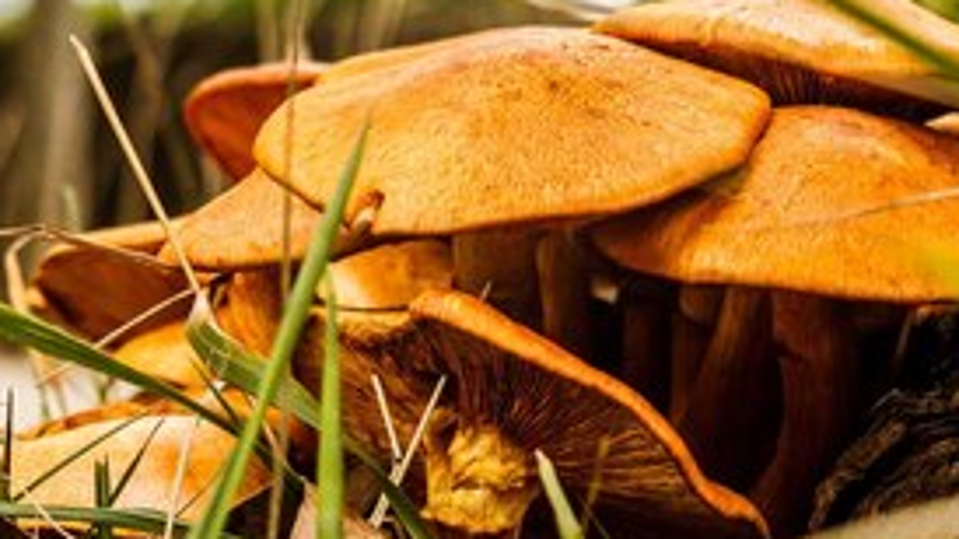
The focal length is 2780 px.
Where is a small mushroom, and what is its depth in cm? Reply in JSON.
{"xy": [824, 43], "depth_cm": 46.1}
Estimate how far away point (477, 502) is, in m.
0.439
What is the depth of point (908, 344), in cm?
47.8
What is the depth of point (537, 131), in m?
0.445
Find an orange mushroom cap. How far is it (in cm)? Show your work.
Position in the image: (512, 131)
Edges: (253, 148), (768, 113)
Size in the image = √((768 − 253)² + (148 − 113)²) = 516 px
Actual size ≈ 8.3 cm
Distance from the camera = focal length × actual size / size in the image = 2780 × 8.3 / 516 = 44.7 cm
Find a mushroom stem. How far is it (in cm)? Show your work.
Position in the image: (810, 400)
Edges: (785, 533), (831, 299)
Size in the image = √((831 − 785)² + (533 − 299)²) = 238 px
Actual size ≈ 4.1 cm
Distance from the camera = focal length × actual size / size in the image = 2780 × 4.1 / 238 = 47.9 cm
